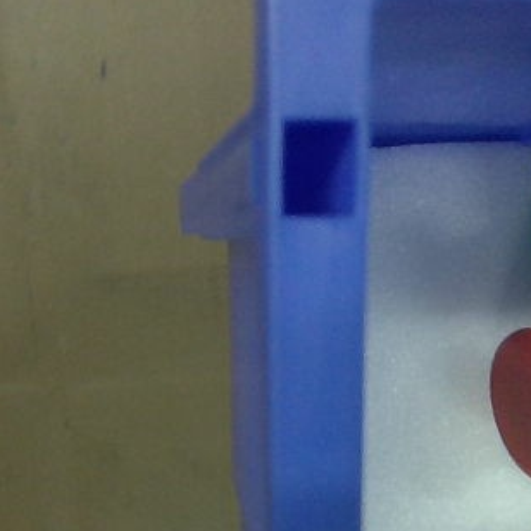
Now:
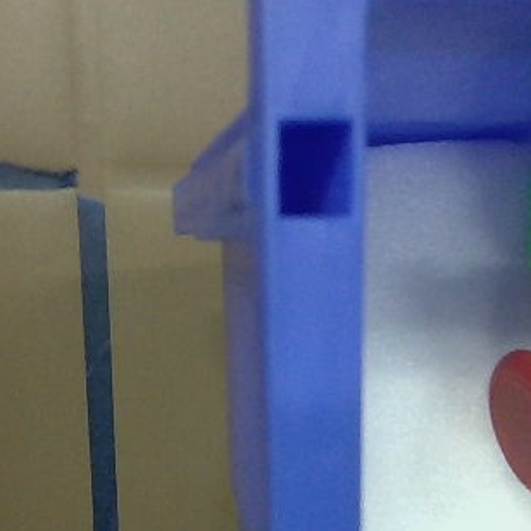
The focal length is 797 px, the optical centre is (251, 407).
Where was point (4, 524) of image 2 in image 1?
out of view
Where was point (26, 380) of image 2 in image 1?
out of view
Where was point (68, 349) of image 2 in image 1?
out of view
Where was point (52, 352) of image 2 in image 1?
out of view
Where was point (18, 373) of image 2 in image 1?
out of view
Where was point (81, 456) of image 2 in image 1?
out of view
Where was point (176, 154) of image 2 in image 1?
out of view
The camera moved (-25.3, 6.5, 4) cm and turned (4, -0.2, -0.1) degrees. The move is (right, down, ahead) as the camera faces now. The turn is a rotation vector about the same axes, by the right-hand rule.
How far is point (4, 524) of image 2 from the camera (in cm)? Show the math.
In image 1: out of view, so can't triangulate
Depth by eye ≈ 32.4 cm
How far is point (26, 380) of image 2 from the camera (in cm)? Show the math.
In image 1: out of view, so can't triangulate
Depth by eye ≈ 30.9 cm
